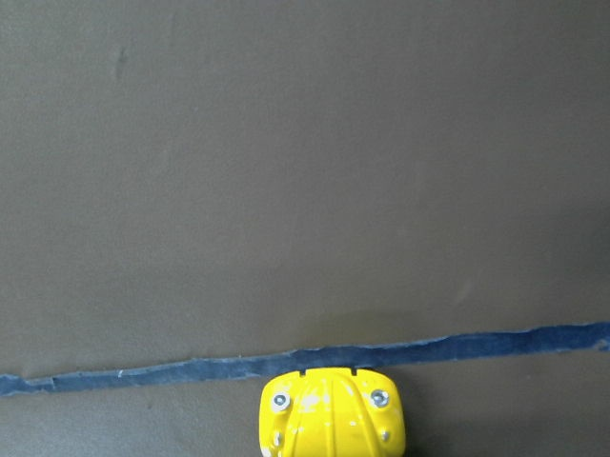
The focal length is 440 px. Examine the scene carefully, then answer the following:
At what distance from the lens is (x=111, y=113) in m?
0.141

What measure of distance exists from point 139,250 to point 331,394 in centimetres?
8.0

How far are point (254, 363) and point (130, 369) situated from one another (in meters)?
0.046

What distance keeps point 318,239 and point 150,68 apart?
76 millimetres

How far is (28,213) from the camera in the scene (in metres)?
0.151

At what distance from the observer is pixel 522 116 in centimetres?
13.6

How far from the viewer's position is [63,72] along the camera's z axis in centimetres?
13.9

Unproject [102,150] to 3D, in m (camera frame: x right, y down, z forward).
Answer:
(-0.066, -0.026, 0.144)

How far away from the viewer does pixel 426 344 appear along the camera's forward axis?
0.155 m

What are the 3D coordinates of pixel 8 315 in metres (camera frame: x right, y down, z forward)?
(-0.108, 0.031, 0.160)

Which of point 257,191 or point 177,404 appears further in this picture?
point 177,404

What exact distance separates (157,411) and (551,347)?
0.144 meters

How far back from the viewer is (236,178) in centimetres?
14.4

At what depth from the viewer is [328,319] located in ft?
0.506

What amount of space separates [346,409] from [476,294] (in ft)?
0.189

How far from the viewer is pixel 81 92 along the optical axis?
0.460 ft

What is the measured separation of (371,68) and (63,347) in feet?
0.476

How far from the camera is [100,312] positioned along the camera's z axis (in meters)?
0.158

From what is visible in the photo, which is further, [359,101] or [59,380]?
[59,380]

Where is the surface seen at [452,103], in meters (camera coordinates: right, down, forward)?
(0.045, -0.039, 0.136)
